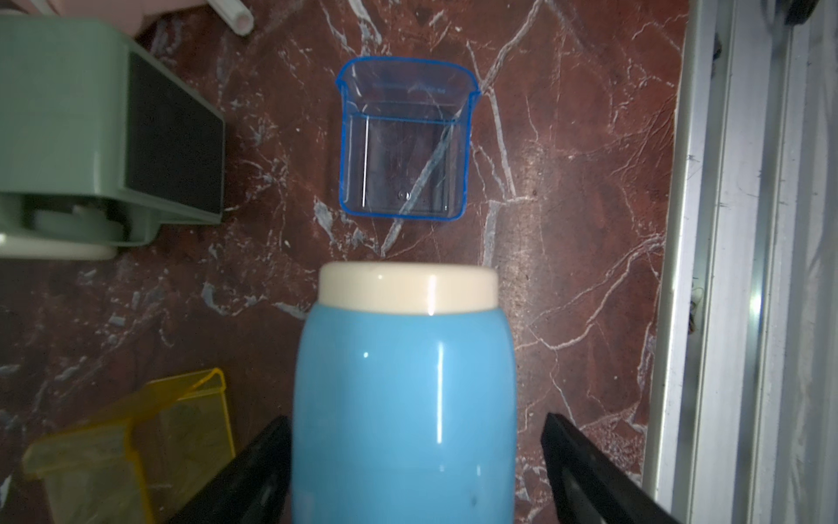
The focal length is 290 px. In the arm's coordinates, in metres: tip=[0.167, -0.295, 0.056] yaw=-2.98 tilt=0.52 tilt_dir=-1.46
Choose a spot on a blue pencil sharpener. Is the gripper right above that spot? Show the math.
Blue pencil sharpener: at (404, 385)
Where the gripper would land: (418, 426)
Error right in the picture ≈ -0.004 m
Error up in the picture ≈ 0.025 m
Picture right, in the arm's axes = (cos(yaw), sin(yaw)) = (cos(-2.98), sin(-2.98)) = (-0.987, -0.161)
Picture up, in the arm's axes = (-sin(yaw), cos(yaw)) = (0.161, -0.987)
Move = error right × picture right + error up × picture up = -0.004 × (-0.987, -0.161) + 0.025 × (0.161, -0.987) = (0.008, -0.024) m
Target = tip + move = (0.167, -0.295) + (0.008, -0.024) = (0.175, -0.319) m
Distance to move = √(0.008² + (-0.024)²) = 0.025 m
Lined up (within 0.02 m)? 0.025 ≥ 0.02, so no
